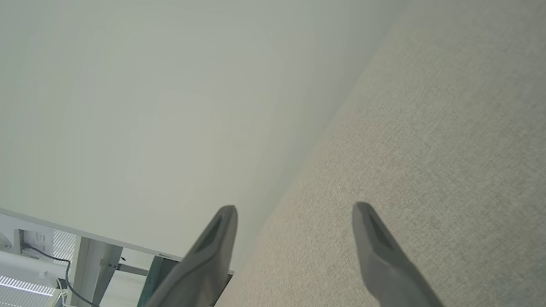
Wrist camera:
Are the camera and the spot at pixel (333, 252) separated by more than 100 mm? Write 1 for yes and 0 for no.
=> 1
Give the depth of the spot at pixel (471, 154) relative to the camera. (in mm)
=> 166 mm
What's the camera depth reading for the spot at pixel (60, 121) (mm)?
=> 666 mm
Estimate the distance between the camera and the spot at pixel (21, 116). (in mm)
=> 657 mm
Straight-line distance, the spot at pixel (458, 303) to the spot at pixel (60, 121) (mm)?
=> 796 mm
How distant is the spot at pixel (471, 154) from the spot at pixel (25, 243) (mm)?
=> 1349 mm
